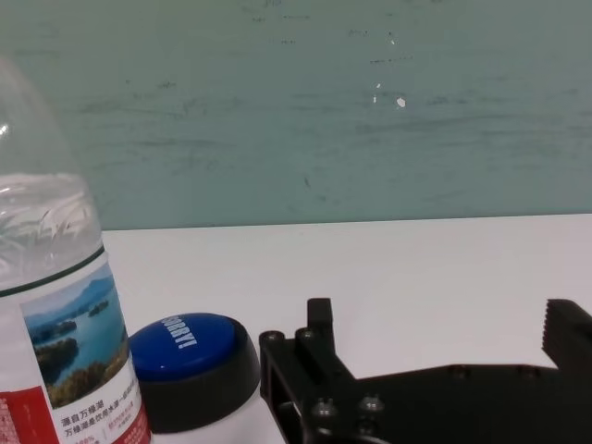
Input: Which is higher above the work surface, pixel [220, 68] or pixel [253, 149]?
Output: pixel [220, 68]
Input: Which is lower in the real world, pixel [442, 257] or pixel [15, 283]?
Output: pixel [442, 257]
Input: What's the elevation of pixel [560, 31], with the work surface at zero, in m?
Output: 0.181
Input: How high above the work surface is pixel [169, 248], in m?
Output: 0.000
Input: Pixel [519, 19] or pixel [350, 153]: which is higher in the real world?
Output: pixel [519, 19]
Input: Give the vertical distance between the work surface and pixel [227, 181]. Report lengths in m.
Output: 0.056
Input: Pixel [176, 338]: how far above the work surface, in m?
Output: 0.047
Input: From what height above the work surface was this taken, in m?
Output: 0.199
